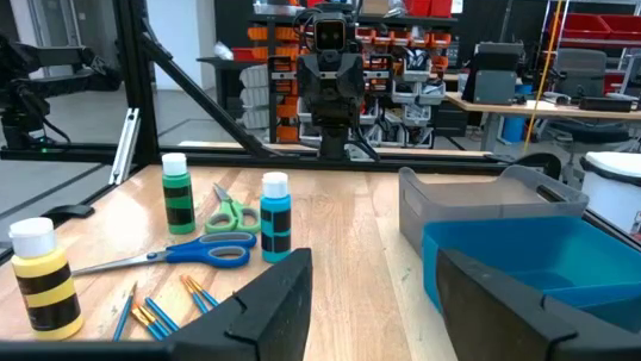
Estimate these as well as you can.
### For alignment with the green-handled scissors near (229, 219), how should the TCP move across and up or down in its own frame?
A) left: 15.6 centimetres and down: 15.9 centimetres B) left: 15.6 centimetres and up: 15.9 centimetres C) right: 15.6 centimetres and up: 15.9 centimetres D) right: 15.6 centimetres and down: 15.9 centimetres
A)

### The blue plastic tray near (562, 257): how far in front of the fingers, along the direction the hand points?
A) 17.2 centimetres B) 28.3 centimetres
B)

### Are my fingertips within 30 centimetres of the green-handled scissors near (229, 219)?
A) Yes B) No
B)

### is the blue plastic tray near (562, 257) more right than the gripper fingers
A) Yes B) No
A)

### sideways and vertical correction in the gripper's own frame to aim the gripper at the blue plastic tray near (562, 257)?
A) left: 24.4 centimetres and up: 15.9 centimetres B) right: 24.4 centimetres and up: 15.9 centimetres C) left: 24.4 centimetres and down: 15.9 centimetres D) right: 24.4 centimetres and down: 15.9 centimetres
D)

